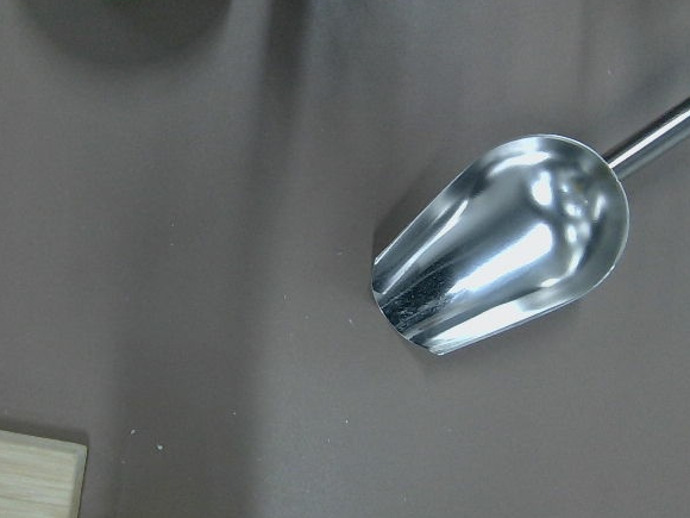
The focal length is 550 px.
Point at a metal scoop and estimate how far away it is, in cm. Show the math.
Pixel: (526, 231)
Edges: (516, 141), (579, 296)
Span in the image = sqrt((579 - 516)**2 + (296 - 141)**2) = 167 px
Real span ~ 9.6 cm
Distance = focal length * real span / span in the image = 550 * 9.6 / 167 = 31.6 cm
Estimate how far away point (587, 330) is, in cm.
34.9
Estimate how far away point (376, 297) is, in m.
0.340
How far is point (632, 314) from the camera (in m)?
0.349
